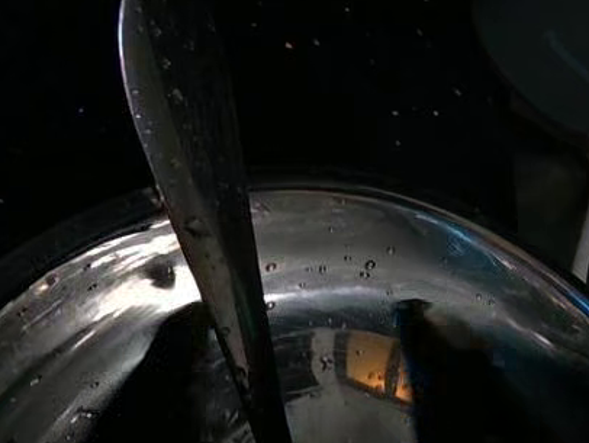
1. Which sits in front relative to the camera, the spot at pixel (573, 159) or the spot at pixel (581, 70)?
spot at pixel (581, 70)
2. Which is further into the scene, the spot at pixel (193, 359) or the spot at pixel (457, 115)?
spot at pixel (457, 115)
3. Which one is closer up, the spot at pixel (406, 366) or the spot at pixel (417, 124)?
spot at pixel (406, 366)
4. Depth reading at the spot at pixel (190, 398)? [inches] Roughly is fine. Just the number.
3
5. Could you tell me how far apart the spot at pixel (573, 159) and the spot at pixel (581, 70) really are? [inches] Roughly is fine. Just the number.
3
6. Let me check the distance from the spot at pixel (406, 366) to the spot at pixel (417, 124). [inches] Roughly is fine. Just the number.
8
